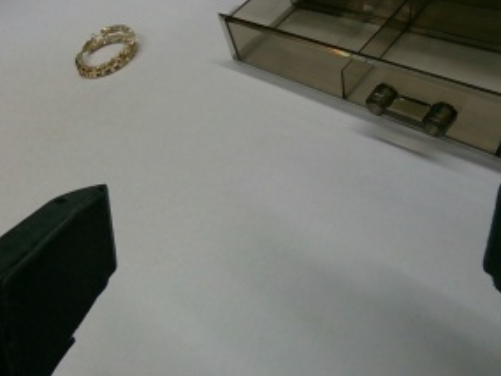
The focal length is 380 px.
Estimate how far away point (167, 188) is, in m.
0.178
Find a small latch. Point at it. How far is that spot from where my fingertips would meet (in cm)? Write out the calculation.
Where the fingertips would meet: pixel (292, 199), depth ≈ 11.2 cm
Small latch: pixel (429, 116), depth ≈ 15.0 cm
Ahead = object depth − fingertip depth = 15.0 − 11.2 = 3.8 cm
Right of the fingertips ≈ 5.7 cm
Down from the fingertips ≈ -3.0 cm
Straight-line distance = √(ahead² + right² + down²) = √(3.8² + 5.7² + (-3.0)²) = 7.5 cm
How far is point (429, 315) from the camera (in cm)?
12.2
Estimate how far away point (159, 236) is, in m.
0.162
